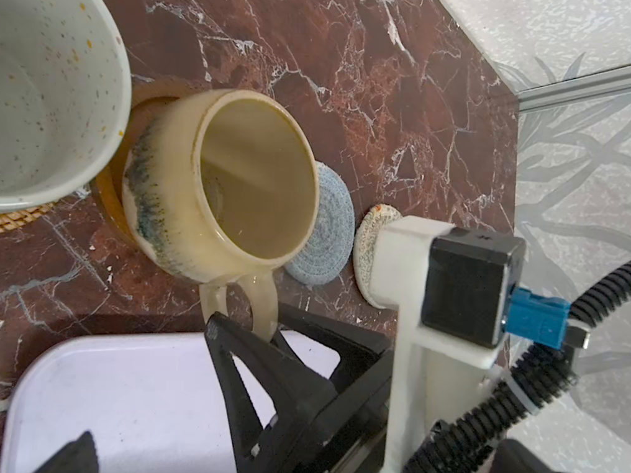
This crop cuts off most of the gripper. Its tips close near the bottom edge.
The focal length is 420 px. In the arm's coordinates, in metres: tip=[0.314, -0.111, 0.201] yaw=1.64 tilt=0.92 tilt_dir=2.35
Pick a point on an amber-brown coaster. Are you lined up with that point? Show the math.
Amber-brown coaster: pixel (107, 203)
Going straight down, the gripper lands at: (48, 352)
Error right in the image ~ 0.027 m
Error up in the image ~ 0.076 m
Image right, in the arm's axes = (cos(yaw), sin(yaw)) = (cos(1.64), sin(1.64)) = (-0.069, 0.998)
Image up, in the arm's axes = (-sin(yaw), cos(yaw)) = (-0.998, -0.069)
Move = error right * image right + error up * image up = 0.027 * (-0.069, 0.998) + 0.076 * (-0.998, -0.069) = (-0.078, 0.022) m
Goal = tip + move = (0.314, -0.111) + (-0.078, 0.022) = (0.236, -0.089) m
Length of the move = sqrt((-0.078)**2 + 0.022**2) = 0.081 m
Lined up (within 0.02 m)? 0.081 >= 0.02, so no
